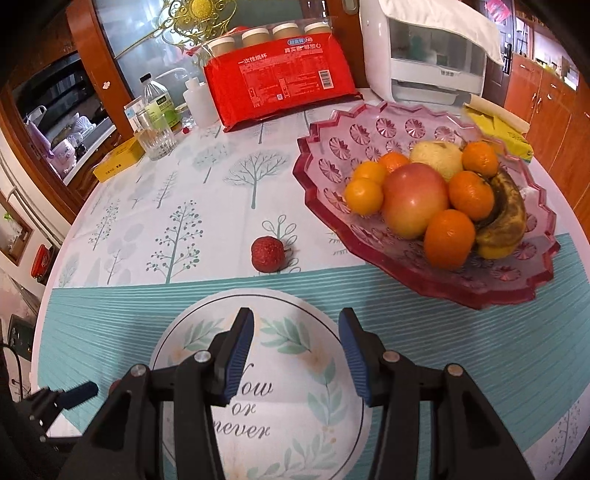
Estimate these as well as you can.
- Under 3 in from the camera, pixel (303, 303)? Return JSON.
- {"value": false}
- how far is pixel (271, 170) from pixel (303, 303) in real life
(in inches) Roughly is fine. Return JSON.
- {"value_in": 7}
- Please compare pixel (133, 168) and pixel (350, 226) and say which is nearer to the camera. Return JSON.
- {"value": "pixel (350, 226)"}
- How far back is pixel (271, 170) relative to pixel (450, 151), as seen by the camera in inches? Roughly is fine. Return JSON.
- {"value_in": 5}
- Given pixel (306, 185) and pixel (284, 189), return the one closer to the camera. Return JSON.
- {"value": "pixel (306, 185)"}
